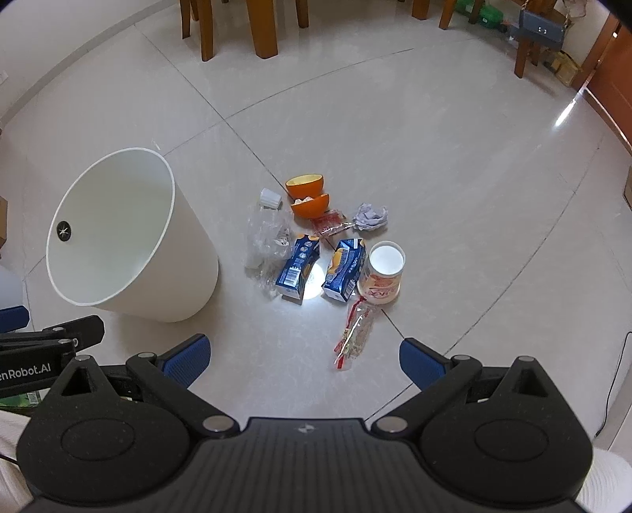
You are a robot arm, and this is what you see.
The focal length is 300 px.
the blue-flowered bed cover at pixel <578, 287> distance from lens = No blue-flowered bed cover visible
paper cup position in the image = <382, 272>
red wrapper in frame = Yes
the empty white bin at pixel <118, 236> z distance from camera = 0.485 m
